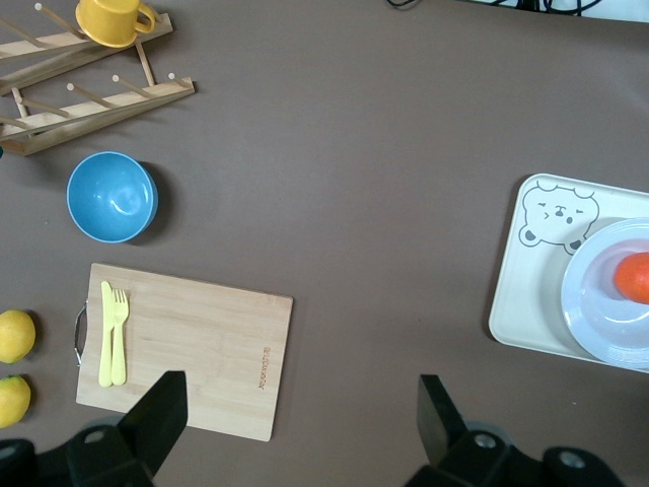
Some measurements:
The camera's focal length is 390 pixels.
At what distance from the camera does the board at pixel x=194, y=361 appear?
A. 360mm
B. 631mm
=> B
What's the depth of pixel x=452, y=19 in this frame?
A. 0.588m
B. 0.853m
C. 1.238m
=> A
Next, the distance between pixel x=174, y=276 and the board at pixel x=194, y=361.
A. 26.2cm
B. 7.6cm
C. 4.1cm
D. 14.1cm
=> D
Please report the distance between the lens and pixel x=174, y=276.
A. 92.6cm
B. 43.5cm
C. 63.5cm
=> C
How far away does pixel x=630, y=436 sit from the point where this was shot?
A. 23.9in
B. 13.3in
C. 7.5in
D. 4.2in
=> A
